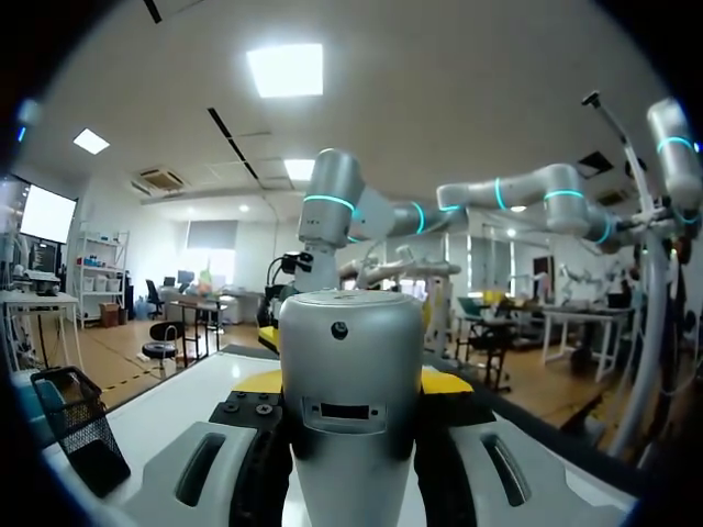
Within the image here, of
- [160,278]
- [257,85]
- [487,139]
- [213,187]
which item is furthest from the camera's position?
[160,278]

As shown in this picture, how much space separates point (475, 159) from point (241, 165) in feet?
10.603

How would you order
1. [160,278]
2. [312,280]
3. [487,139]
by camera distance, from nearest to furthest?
[312,280], [487,139], [160,278]

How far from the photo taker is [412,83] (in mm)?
1440

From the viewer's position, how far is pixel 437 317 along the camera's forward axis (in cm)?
218.0

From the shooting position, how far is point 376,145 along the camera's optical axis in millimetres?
2487

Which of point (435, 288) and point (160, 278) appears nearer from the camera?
point (435, 288)

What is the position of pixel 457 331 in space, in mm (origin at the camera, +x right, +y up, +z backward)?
(1287, -763, -2727)

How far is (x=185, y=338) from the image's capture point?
155.1 cm

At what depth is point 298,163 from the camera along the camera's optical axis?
2878 millimetres

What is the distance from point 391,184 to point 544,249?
404.0 cm

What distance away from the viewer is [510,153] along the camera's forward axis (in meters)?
2.127

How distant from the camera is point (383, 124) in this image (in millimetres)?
2072

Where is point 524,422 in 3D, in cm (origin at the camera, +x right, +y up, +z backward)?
(26.7, -24.0, -23.9)

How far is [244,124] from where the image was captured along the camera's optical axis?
194.4cm

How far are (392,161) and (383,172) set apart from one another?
1.161 ft

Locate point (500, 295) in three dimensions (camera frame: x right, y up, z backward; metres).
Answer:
(2.786, -0.472, -3.907)

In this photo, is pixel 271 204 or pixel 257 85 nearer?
pixel 257 85

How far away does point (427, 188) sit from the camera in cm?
351.0

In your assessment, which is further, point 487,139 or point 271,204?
point 271,204

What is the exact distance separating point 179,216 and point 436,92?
5661mm

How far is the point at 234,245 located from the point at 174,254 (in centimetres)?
175.2

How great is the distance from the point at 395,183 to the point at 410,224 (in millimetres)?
3161
